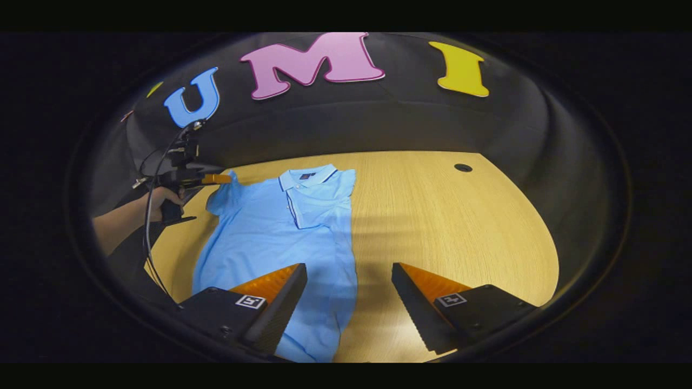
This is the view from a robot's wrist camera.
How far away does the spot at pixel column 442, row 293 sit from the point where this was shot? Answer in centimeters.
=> 7.5 cm
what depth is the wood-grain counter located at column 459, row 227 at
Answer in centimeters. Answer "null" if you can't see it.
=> 25.3 cm
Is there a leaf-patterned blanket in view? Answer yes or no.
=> no
